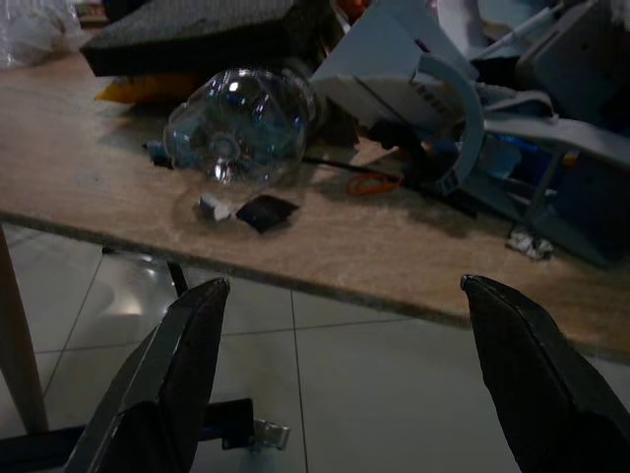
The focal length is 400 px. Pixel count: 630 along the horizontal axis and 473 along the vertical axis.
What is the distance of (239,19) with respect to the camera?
0.21 metres

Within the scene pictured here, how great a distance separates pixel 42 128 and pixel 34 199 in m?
0.09

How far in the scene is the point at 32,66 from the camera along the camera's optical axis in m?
0.37

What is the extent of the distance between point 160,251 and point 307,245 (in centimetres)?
6.6

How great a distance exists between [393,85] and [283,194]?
0.07 meters

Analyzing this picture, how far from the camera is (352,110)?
0.21m

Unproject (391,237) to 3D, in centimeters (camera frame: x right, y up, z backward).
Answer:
(3.4, -0.1, -18.0)

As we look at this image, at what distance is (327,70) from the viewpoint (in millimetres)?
198

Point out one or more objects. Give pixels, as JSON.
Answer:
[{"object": "clear crumpled plastic bottle", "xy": [242, 127]}]

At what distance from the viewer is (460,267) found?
0.17 m

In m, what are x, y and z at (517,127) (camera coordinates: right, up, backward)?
(0.082, 0.044, -0.161)

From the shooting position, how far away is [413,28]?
0.605 feet

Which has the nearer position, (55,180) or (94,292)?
(55,180)

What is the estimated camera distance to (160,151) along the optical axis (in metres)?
0.23

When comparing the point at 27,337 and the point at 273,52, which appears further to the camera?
the point at 27,337

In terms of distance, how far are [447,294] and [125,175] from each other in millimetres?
183

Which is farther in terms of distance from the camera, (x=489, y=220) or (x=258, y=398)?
(x=258, y=398)

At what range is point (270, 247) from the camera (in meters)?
0.18
